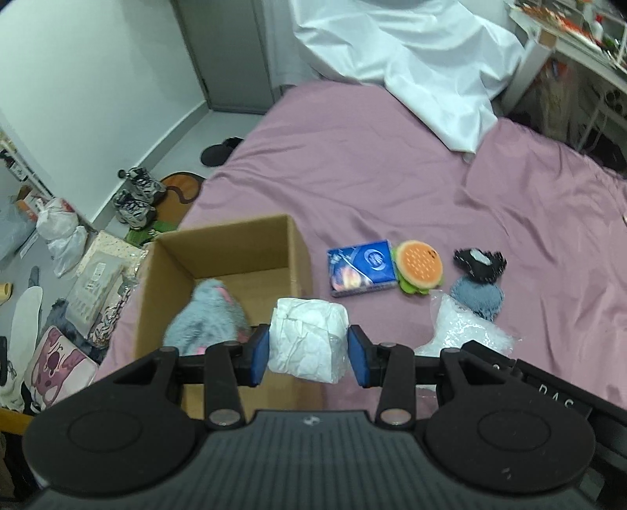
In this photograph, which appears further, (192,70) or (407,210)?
(192,70)

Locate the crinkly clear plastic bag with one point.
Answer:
(463, 334)

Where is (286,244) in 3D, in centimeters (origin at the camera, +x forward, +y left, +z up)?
(29.8, 2.5, 1.8)

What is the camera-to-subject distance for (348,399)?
0.261m

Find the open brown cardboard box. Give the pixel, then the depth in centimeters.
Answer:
[235, 251], 30.7 centimeters

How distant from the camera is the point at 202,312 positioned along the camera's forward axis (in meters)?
0.255

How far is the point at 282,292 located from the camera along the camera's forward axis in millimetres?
323

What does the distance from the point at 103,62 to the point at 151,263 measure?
1.162m

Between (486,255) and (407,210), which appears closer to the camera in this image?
(486,255)

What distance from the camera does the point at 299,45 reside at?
20.14 inches

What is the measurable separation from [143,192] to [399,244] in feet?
3.539

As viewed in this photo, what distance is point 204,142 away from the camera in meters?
1.276

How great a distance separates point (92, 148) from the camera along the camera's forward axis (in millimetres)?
894

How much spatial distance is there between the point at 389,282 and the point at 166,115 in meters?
1.416

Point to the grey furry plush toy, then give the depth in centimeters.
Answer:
(208, 314), 25.4 centimeters

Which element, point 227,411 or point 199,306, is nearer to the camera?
point 227,411

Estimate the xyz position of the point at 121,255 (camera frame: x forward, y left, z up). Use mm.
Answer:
(937, 715, 25)

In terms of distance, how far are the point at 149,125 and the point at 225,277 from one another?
122.5cm

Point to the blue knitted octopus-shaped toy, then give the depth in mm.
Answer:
(476, 300), 267 mm

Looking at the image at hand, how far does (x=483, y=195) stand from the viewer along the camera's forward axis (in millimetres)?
352

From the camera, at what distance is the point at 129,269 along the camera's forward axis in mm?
901
